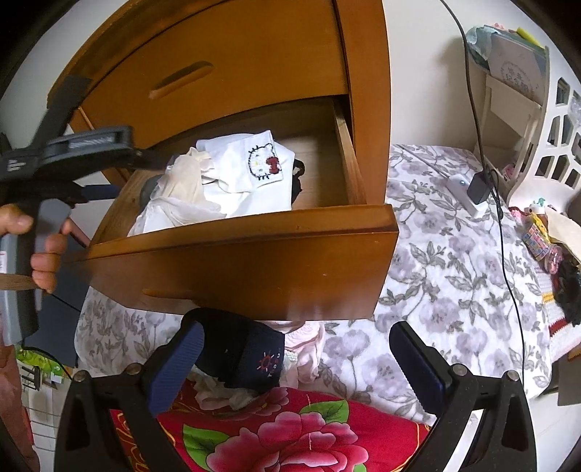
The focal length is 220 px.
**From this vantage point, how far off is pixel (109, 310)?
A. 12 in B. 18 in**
B

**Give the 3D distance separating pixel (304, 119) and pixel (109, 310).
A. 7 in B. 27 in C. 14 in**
B

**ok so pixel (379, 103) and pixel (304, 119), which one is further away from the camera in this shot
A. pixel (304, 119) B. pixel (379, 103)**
A

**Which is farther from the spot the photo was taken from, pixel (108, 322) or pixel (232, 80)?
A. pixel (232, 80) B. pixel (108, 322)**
B

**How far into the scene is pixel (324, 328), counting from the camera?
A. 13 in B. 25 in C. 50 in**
A

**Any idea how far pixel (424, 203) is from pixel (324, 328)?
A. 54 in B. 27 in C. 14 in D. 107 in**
C

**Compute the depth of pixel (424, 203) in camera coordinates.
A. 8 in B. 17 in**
B

